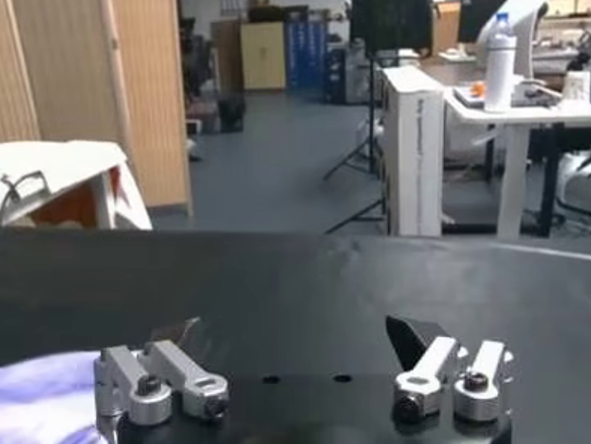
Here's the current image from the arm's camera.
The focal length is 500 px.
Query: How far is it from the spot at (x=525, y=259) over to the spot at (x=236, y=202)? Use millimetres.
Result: About 2681 mm.
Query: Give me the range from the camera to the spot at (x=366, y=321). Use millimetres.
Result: About 480 mm.
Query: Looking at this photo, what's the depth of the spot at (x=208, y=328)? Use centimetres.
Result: About 48.1 cm.
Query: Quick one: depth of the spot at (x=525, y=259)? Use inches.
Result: About 22.6 in.
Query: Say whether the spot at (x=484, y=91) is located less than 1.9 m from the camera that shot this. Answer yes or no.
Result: Yes.
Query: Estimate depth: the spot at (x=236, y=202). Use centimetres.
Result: About 317.1 cm.
